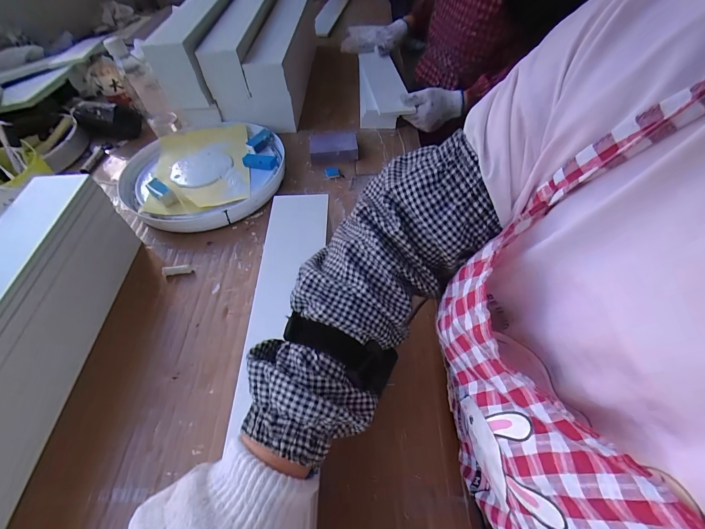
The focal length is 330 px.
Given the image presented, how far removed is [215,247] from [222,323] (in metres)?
0.16

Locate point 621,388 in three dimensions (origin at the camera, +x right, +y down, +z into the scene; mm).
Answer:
(123, 57, 150)

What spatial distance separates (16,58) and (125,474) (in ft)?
4.05

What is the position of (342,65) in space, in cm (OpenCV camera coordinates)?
(-3.1, -60.5, 99.9)

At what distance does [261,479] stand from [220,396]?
0.23m

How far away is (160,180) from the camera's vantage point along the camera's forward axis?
612 millimetres

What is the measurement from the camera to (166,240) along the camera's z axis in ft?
1.93

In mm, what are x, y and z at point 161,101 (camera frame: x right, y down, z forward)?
(-432, -368, 741)

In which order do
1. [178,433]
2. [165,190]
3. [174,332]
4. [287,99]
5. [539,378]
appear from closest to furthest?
[539,378] → [178,433] → [174,332] → [165,190] → [287,99]

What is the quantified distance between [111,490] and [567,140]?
531 millimetres

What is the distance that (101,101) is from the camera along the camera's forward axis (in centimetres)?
77.9

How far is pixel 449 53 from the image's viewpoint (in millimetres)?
785

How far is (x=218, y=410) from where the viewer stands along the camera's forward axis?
15.97 inches

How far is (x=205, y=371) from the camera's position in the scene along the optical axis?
43.4cm

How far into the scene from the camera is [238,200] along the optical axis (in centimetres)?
59.0

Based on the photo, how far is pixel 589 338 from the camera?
0.534ft

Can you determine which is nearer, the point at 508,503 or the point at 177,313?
the point at 508,503

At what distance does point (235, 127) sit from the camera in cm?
72.2

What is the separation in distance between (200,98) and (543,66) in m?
0.72

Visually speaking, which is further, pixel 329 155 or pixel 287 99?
pixel 287 99

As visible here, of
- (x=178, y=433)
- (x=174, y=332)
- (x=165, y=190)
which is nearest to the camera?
(x=178, y=433)

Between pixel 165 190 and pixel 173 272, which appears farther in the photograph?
pixel 165 190

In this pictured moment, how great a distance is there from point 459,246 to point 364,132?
582 millimetres
